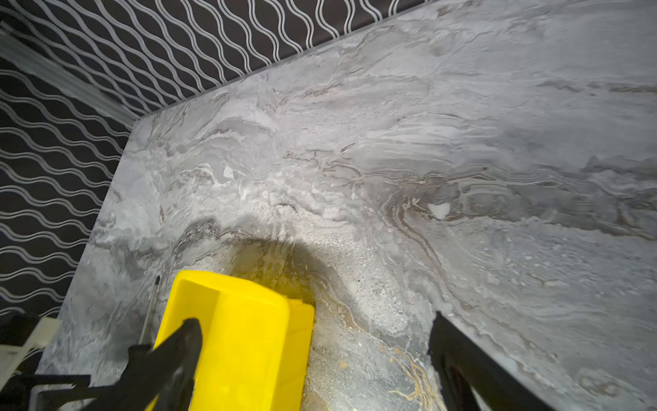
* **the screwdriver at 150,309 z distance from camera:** 0.411 m
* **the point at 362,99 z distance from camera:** 0.351 m
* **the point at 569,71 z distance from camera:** 0.242 m
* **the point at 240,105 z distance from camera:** 0.493 m
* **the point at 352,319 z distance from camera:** 0.258 m
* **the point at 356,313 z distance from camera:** 0.258 m
